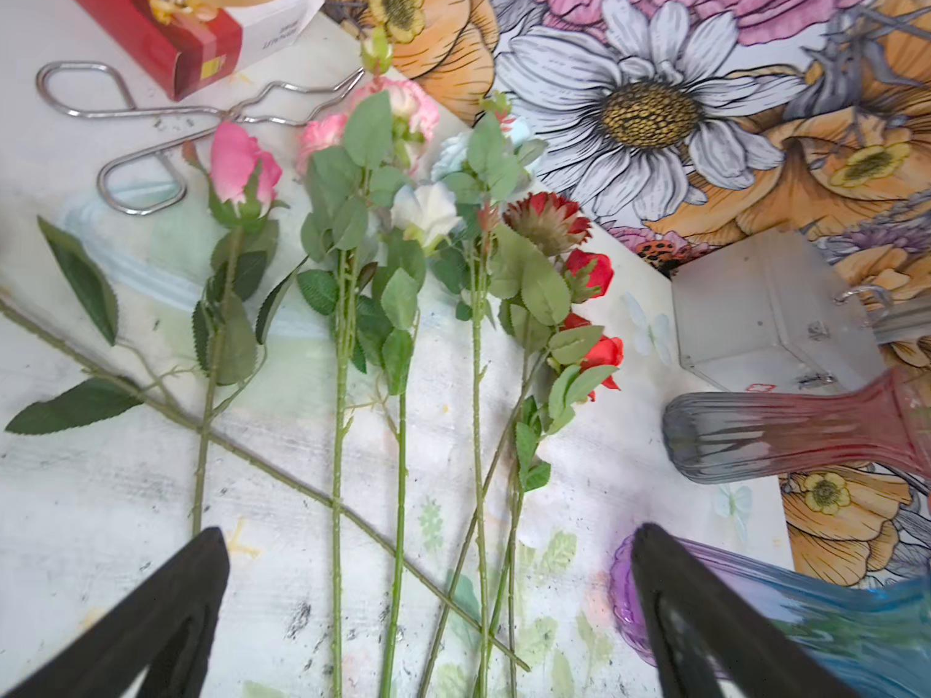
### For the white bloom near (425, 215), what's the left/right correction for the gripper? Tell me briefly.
About 0.8 cm left, I think.

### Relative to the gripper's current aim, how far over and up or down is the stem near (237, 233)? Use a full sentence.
Move 13.3 cm left and 1.0 cm up to align with the stem near (237, 233).

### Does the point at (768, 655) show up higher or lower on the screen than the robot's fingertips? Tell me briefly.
The point at (768, 655) is lower in the picture.

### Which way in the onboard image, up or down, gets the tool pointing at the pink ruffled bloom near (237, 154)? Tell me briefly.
Camera frame says up.

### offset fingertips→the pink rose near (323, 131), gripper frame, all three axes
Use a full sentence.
8.3 cm left, 6.5 cm up and 27.0 cm forward to get there.

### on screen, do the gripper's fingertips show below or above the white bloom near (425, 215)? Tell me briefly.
The gripper's fingertips appear below the white bloom near (425, 215) in the 2D image.

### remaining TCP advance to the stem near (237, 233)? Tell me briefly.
Roughly 21.0 cm ahead of the tips.

